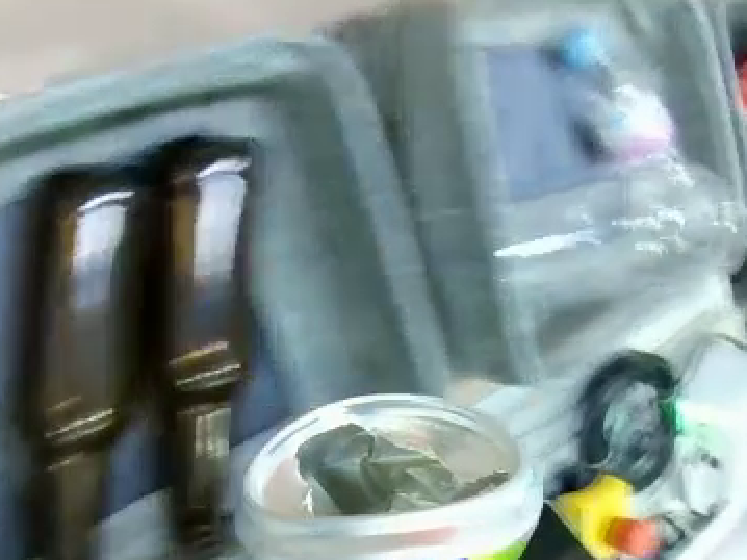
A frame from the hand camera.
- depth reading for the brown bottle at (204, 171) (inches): 13.1
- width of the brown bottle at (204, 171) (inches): 1.7
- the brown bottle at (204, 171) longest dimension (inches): 7.9
